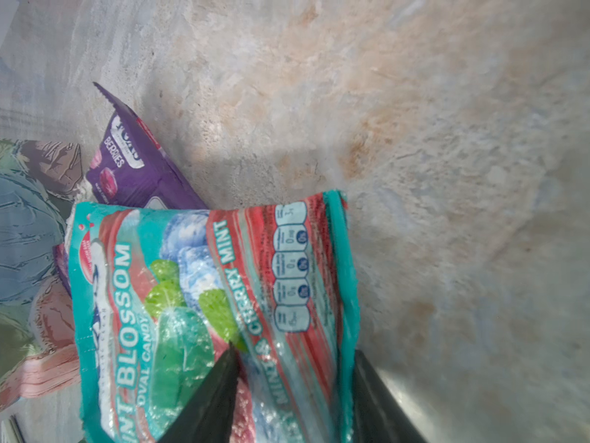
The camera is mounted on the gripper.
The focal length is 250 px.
(1) Is distance camera to the surface at [202, 164] smaller than 8 cm? Write 1 for yes and 0 for no.
Solution: 0
(2) Between the surface at [52, 198] and the surface at [202, 164], what's the distance? I need it in centimetres. Round it.
Solution: 16 cm.
(3) What distance separates the surface at [274, 314] from the camera? I need it in centimetres. Round it.
Solution: 8 cm.
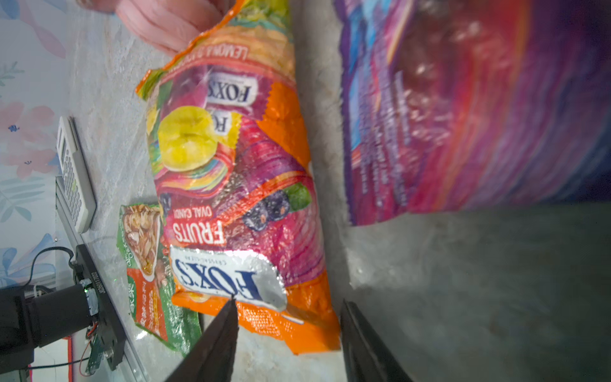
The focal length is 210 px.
(4) Is distance camera to the surface at [201, 164] smaller than 20 cm? Write 1 for yes and 0 for no.
Solution: 1
(5) Between the surface at [438, 205] and the surface at [201, 164], what's the distance? I need it in centimetres. Round it.
Solution: 9 cm.
(6) What distance separates the surface at [98, 256] from the camera? I need it in centimetres. Round it.
Solution: 33 cm.
